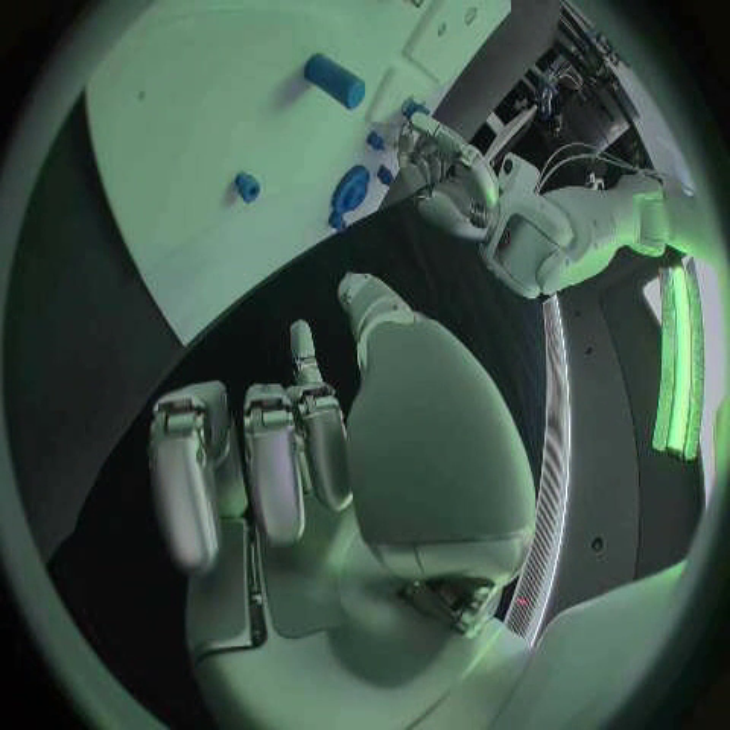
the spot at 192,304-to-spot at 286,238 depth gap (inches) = 2.7
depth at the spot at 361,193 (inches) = 9.6
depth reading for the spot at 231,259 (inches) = 6.5
